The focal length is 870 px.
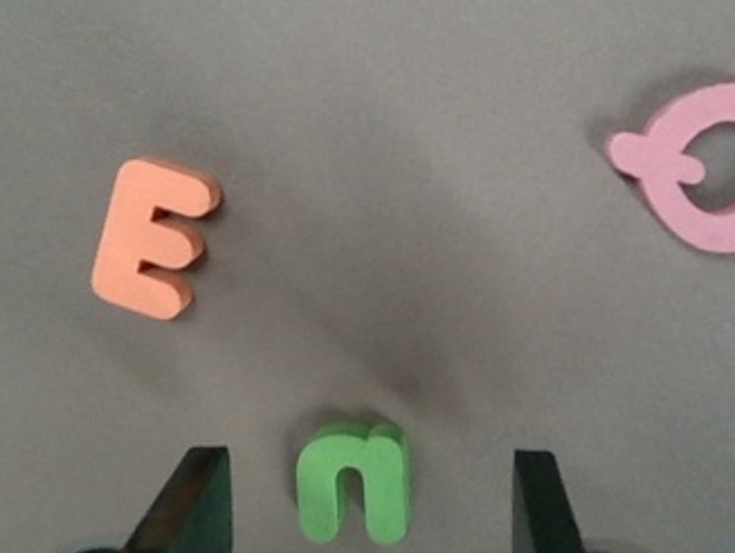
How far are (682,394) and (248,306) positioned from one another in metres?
0.095

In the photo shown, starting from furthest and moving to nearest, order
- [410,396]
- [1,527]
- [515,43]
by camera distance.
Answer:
1. [1,527]
2. [410,396]
3. [515,43]

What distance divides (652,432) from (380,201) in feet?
0.251

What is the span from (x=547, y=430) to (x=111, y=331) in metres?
0.099

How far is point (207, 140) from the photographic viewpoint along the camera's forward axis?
186 millimetres

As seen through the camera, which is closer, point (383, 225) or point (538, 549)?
point (538, 549)

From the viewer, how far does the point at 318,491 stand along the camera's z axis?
0.628ft

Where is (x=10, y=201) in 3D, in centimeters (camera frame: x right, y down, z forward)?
(-7.9, -1.7, 19.6)

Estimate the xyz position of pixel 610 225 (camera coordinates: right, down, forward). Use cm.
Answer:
(5.0, -1.1, 17.7)

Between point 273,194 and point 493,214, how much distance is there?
0.047 meters

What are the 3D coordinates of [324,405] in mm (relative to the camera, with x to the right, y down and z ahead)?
(-9, 28, 197)

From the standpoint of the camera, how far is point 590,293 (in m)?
0.181

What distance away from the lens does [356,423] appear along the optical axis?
0.195 metres

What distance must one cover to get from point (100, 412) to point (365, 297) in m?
0.068

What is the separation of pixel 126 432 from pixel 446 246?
0.085m

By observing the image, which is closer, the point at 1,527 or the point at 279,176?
the point at 279,176

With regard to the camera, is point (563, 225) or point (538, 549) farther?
point (563, 225)

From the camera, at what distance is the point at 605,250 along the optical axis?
0.586 ft

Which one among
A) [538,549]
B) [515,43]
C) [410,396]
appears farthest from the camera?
[410,396]

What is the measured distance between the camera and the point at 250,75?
18.1 centimetres

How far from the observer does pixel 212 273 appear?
0.634ft

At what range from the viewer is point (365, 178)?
183 millimetres

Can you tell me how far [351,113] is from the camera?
18.0cm
